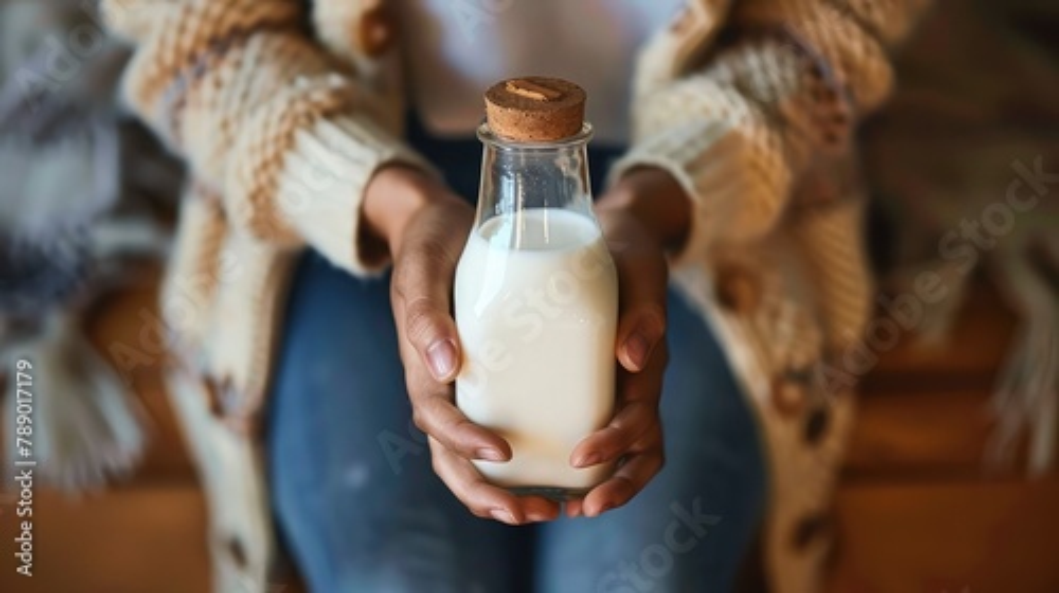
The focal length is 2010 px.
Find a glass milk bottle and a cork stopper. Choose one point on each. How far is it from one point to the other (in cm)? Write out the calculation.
Glass milk bottle: pixel (536, 291), depth ≈ 93.2 cm
Cork stopper: pixel (534, 109), depth ≈ 90.5 cm
Gap in the image plane ≈ 8.2 cm
Depth gap = 93.2 − 90.5 = 2.7 cm
Distance = √(gap in the image plane² + depth gap²) = √(8.2² + 2.7²) = 8.6 cm
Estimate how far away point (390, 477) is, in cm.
113.9
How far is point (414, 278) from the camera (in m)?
0.994
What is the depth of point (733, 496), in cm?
117.1
